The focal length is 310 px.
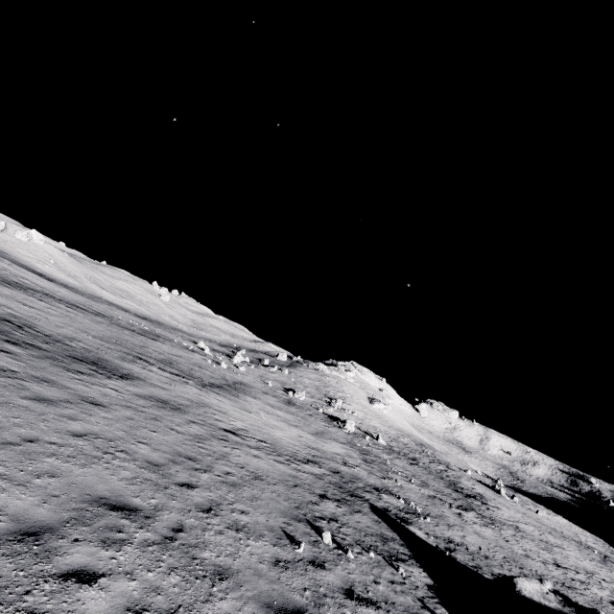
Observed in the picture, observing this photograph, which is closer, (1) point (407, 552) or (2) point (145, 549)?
(2) point (145, 549)

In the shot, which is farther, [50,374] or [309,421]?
[309,421]

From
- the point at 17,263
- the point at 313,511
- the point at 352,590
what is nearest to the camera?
the point at 352,590

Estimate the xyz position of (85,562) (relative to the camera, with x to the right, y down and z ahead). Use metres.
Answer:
(-3.57, 4.13, 4.96)

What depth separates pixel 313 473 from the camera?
16.5 m

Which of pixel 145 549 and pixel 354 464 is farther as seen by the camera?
pixel 354 464

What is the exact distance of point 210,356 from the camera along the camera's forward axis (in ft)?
160

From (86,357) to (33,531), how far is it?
13141 millimetres

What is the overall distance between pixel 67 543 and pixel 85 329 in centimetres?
2154

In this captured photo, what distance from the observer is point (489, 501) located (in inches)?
1491

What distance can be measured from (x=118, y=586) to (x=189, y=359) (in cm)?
3185

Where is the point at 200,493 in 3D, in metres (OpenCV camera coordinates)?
(-3.03, 5.29, 8.70)

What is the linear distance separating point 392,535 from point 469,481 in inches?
1785

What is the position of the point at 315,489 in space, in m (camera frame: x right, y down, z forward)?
(0.37, 8.27, 13.90)

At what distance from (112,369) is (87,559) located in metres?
13.1

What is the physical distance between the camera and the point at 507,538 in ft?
74.9

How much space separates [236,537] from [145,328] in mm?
41416

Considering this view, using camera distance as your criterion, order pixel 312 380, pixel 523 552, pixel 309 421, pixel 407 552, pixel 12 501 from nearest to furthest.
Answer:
pixel 12 501 → pixel 407 552 → pixel 523 552 → pixel 309 421 → pixel 312 380

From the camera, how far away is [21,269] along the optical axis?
37.7 m

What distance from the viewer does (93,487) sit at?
6.76 metres

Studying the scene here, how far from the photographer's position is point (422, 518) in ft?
61.0

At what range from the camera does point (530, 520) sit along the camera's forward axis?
3778 centimetres

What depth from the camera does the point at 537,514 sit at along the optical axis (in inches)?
1953
